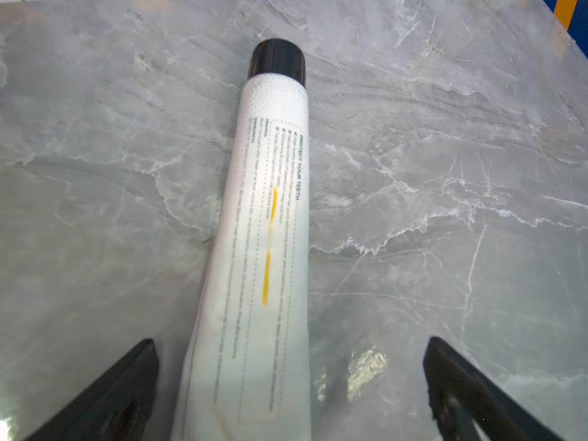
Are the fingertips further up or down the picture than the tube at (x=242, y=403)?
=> In the picture, the fingertips appear further up.
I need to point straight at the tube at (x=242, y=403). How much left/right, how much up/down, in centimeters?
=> You'd go 1.7 cm to the left and 1.1 cm down.
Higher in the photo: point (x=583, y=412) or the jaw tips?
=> The jaw tips are higher in the photo.
